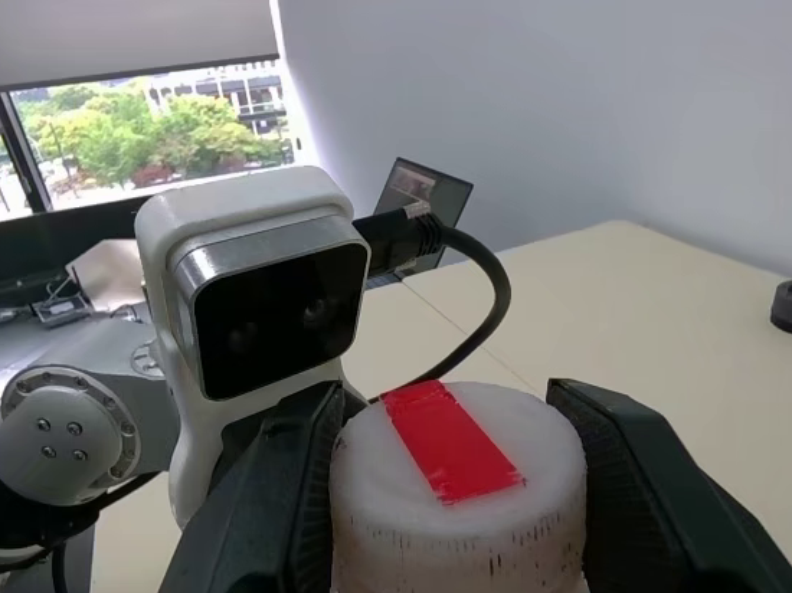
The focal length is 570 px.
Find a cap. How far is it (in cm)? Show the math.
Pixel: (450, 504)
Edge pixels: (333, 522), (583, 522)
Span in the image = 583 − 333 = 250 px
True span ≈ 3.4 cm
Distance = focal length × true span / span in the image = 570 × 3.4 / 250 = 7.8 cm
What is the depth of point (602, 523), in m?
0.076
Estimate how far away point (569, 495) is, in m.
0.074
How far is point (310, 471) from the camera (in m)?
0.073
